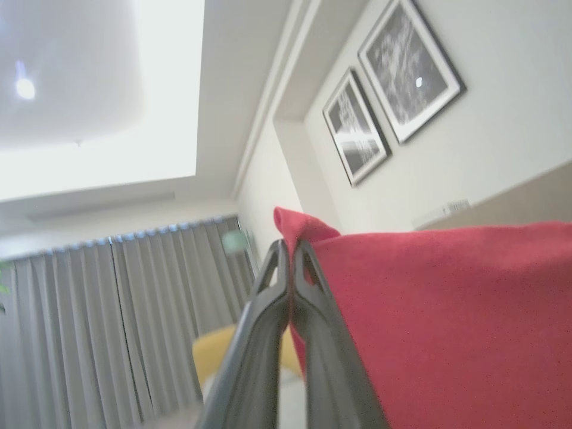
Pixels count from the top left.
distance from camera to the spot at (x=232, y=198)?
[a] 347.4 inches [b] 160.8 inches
[b] 160.8 inches
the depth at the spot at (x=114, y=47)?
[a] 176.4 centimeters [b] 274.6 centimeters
[a] 176.4 centimeters
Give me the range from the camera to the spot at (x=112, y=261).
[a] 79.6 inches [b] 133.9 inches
[b] 133.9 inches
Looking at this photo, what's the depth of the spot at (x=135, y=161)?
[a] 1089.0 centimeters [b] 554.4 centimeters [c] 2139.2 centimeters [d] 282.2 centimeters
[d] 282.2 centimeters
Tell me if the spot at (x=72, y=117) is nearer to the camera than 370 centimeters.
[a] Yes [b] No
[a] Yes
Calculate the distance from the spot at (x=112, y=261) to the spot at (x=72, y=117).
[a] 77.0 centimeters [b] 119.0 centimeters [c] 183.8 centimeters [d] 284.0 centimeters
[c] 183.8 centimeters
